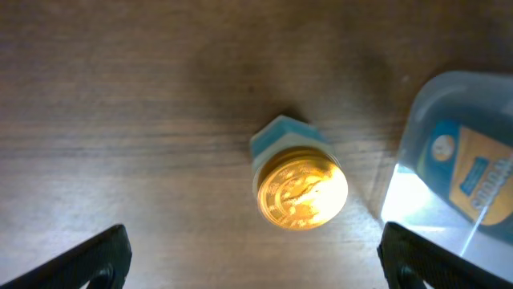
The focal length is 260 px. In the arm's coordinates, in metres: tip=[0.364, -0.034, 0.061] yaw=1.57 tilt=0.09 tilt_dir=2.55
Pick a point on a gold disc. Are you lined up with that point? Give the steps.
Gold disc: pixel (303, 183)
Spot straight below the gripper: (252, 204)
Gap right in the picture ~ 0.021 m
Gap up in the picture ~ 0.011 m
Picture right, in the arm's axes = (cos(yaw), sin(yaw)) = (cos(1.57), sin(1.57)) = (0.001, 1.000)
Picture up, in the arm's axes = (-sin(yaw), cos(yaw)) = (-1.000, 0.001)
Move = gap right * picture right + gap up * picture up = 0.021 * (0.001, 1.000) + 0.011 * (-1.000, 0.001) = (-0.011, 0.021) m
Goal = tip + move = (0.364, -0.034) + (-0.011, 0.021) = (0.353, -0.013) m
Distance to move = sqrt((-0.011)**2 + 0.021**2) = 0.024 m
Lined up (within 0.02 m)? 0.024 >= 0.02, so no
